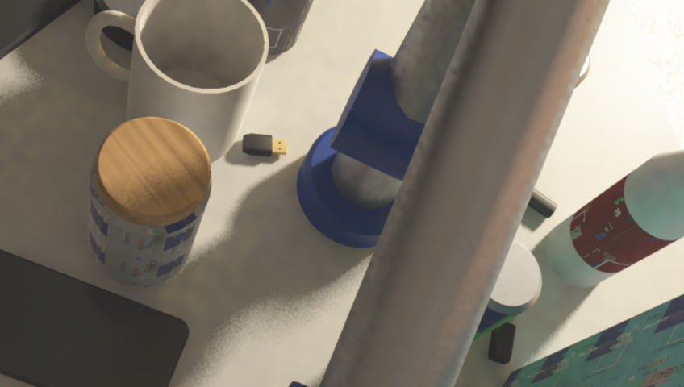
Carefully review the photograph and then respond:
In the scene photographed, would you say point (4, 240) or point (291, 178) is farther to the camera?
point (291, 178)

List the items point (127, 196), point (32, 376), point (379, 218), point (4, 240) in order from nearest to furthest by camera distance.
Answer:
1. point (127, 196)
2. point (32, 376)
3. point (4, 240)
4. point (379, 218)

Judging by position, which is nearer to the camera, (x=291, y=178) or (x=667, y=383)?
(x=667, y=383)

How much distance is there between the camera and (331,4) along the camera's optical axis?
0.740 meters

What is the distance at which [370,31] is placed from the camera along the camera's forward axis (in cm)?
73.9

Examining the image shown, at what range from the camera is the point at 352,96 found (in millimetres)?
560

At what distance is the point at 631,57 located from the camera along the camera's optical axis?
32.26 inches

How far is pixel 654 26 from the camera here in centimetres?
179.0

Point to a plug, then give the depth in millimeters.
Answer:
[502,343], 636 millimeters

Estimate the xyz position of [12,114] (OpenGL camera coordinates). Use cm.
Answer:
(-24.6, 5.9, -61.2)

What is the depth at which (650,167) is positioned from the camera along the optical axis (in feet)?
1.899

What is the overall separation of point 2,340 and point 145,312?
94mm

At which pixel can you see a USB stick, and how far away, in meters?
(263, 145), 0.651 meters

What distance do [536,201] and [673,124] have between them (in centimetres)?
112.2

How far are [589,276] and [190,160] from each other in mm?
351

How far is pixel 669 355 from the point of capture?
0.416 meters

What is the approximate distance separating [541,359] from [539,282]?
0.322 ft

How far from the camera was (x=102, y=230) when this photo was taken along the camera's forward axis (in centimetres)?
51.0

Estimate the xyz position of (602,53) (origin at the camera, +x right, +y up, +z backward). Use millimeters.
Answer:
(258, 138, -811)
